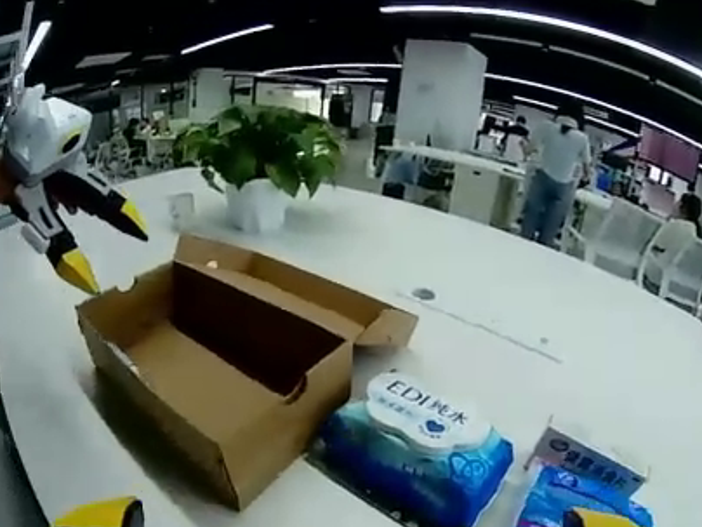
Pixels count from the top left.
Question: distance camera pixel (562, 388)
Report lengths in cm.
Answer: 40.0 cm or so.

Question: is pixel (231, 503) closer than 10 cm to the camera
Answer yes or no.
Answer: no

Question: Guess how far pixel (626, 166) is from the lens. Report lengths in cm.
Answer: 429.6 cm or so.

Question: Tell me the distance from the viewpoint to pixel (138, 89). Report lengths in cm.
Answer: It's roughly 549.0 cm from the lens.

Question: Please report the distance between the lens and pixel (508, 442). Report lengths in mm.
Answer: Maybe 257 mm.

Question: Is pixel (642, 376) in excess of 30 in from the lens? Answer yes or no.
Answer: no

